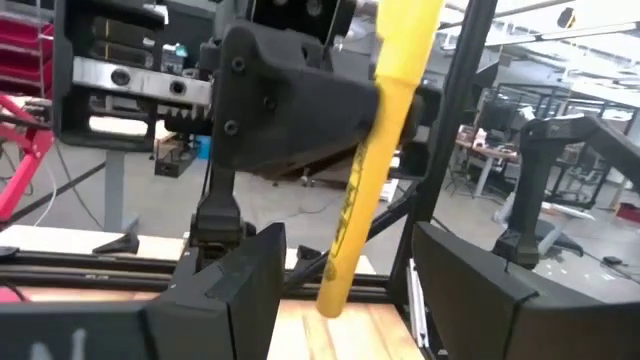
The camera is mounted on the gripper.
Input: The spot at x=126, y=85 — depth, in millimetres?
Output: 127 mm
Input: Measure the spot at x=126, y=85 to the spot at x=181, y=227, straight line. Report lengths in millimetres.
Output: 2490 mm
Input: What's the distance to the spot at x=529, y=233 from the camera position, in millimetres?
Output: 673 mm
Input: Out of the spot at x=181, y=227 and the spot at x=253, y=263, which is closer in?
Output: the spot at x=253, y=263
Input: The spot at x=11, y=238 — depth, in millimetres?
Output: 592 mm
